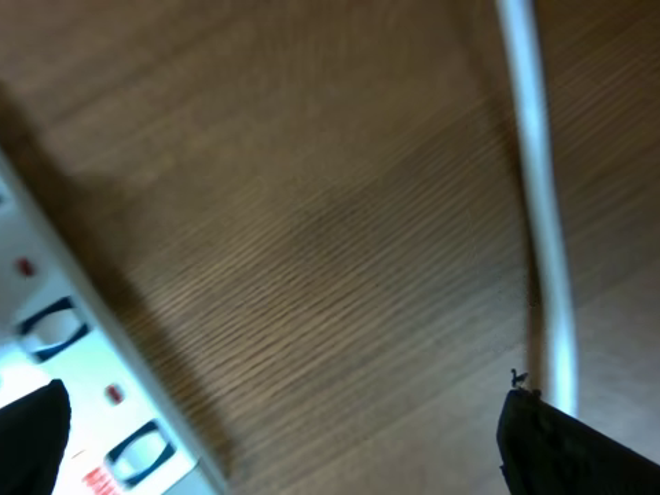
### What's the depth of the spot at pixel (65, 459) in this frame?
14.4 cm

### From the camera, how far is the spot at pixel (521, 90)?
19.4 cm

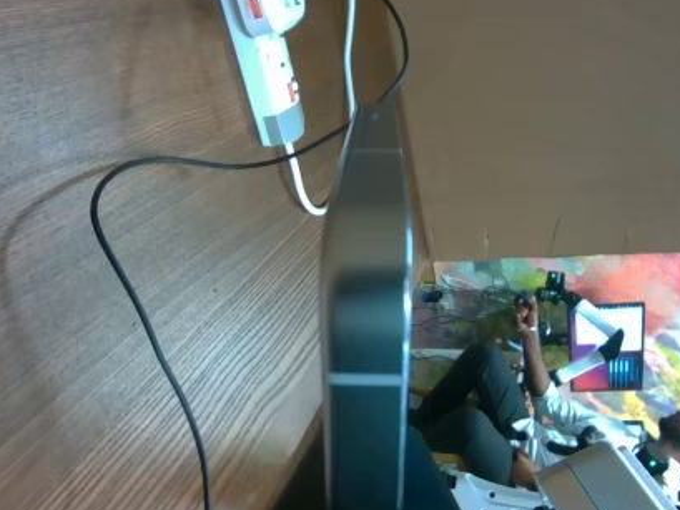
### What's the depth of the spot at pixel (190, 255) in this frame?
43.7 cm

### From the camera, how far is the spot at pixel (90, 343)?
35.3 cm

